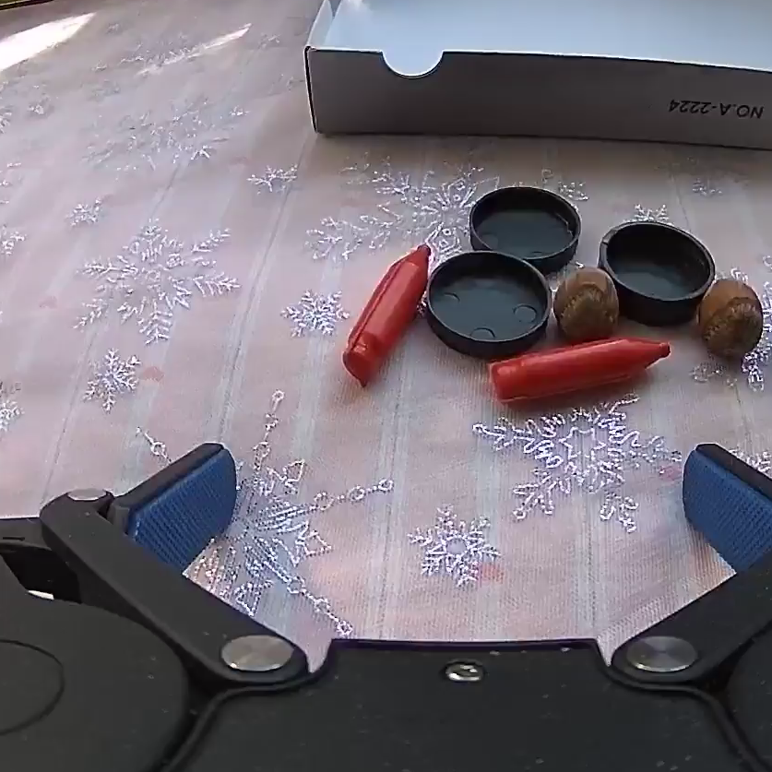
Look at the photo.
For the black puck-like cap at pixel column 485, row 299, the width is 0.03 m.
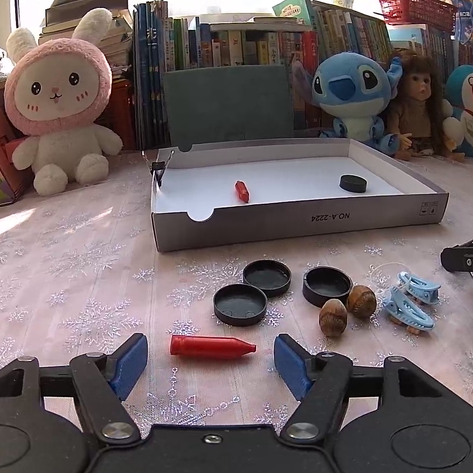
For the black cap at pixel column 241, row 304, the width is 0.03 m.
